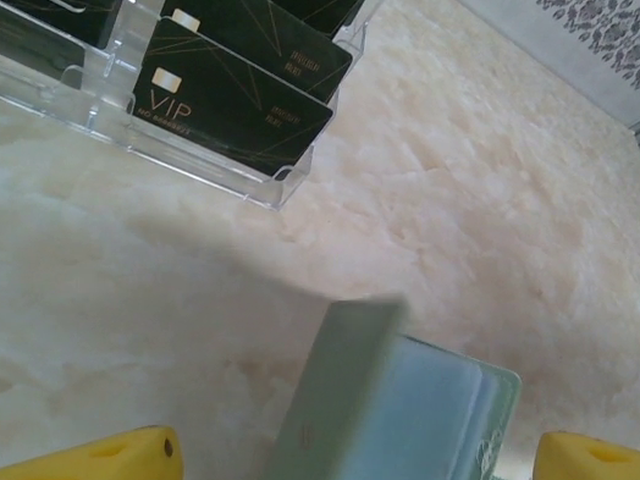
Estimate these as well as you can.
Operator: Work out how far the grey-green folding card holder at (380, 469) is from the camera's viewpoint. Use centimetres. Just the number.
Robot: 16.1
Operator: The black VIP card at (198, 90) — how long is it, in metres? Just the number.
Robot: 0.084
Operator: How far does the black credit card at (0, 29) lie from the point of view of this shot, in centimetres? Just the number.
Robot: 19.5
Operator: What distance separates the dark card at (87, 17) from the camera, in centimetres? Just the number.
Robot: 19.6
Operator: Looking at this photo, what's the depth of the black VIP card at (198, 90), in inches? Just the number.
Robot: 8.8
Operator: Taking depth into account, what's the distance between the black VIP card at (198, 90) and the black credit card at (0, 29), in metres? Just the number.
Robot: 0.079
